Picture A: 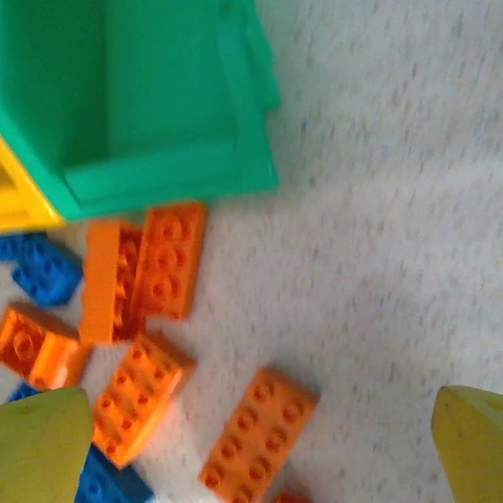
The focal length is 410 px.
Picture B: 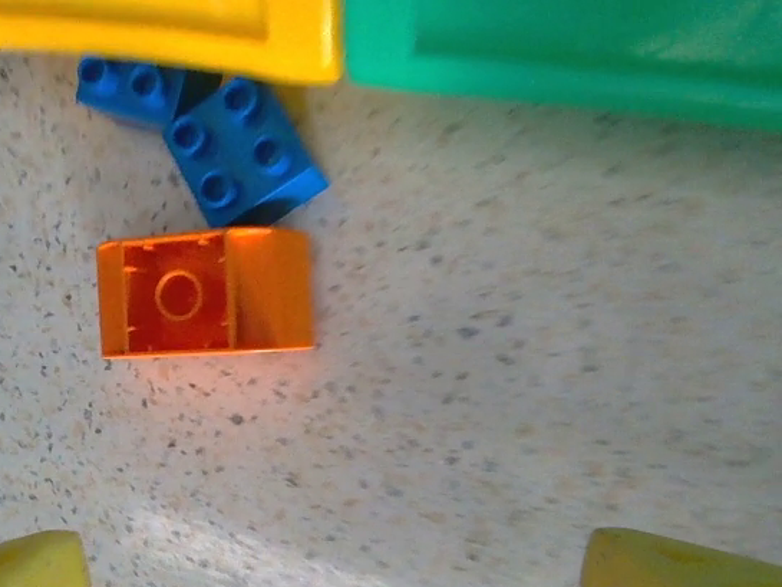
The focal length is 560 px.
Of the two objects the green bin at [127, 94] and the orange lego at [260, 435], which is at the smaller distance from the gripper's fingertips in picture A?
orange lego

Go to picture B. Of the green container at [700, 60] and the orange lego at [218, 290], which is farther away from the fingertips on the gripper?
green container

